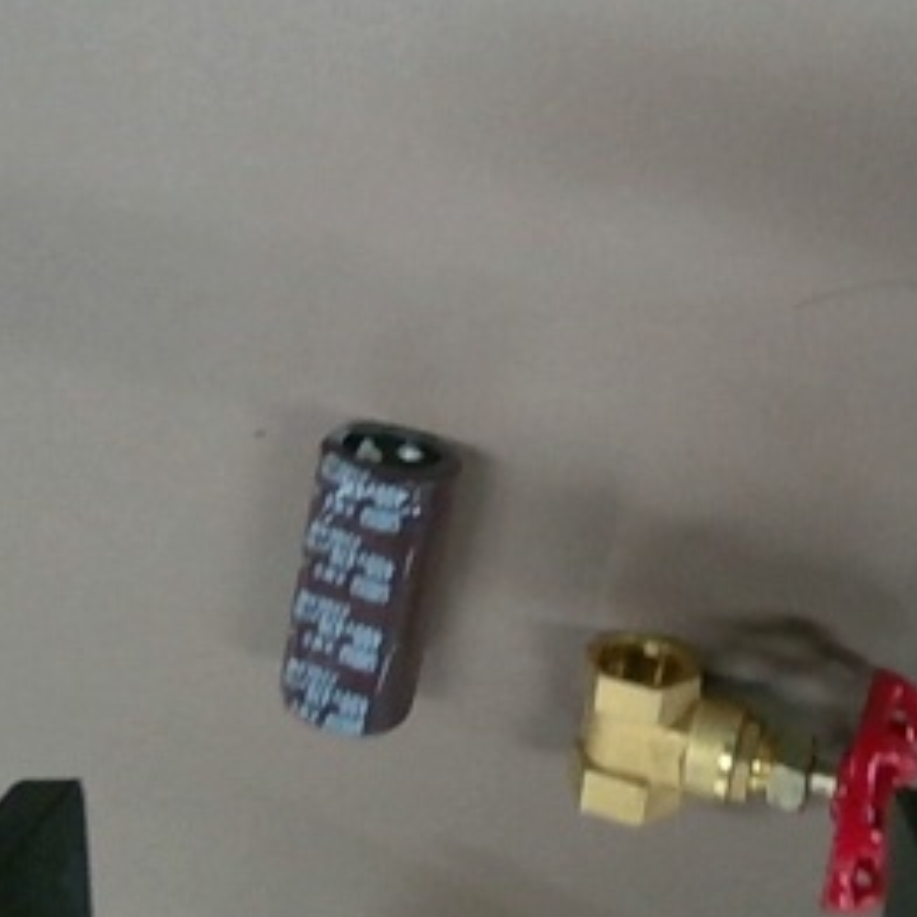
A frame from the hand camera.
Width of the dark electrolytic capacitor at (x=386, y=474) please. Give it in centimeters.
2.6 centimeters, roughly.
